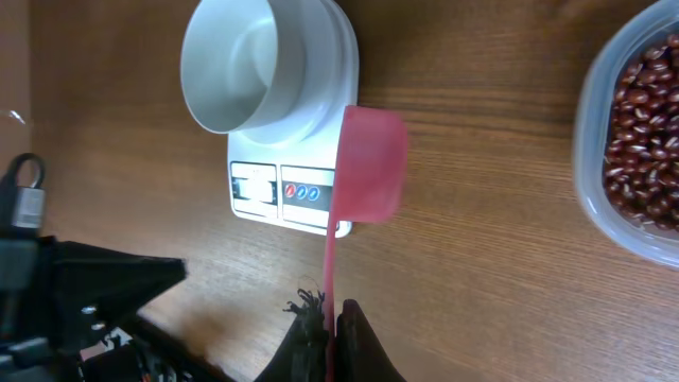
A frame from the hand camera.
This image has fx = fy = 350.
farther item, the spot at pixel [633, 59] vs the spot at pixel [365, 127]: spot at pixel [633, 59]
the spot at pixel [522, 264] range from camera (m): 0.241
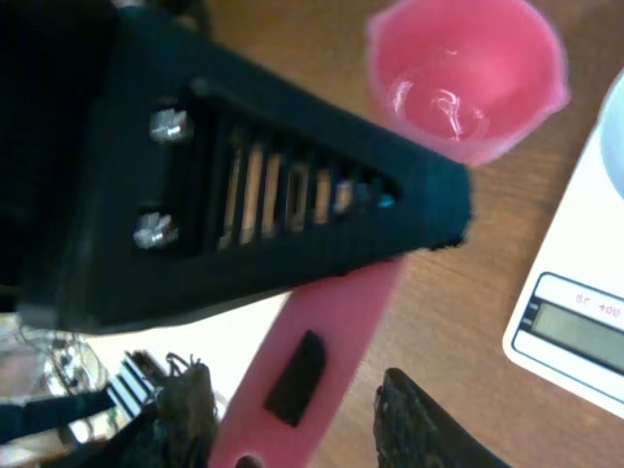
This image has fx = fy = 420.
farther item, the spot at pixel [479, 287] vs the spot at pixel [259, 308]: spot at pixel [259, 308]
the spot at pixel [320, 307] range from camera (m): 0.094
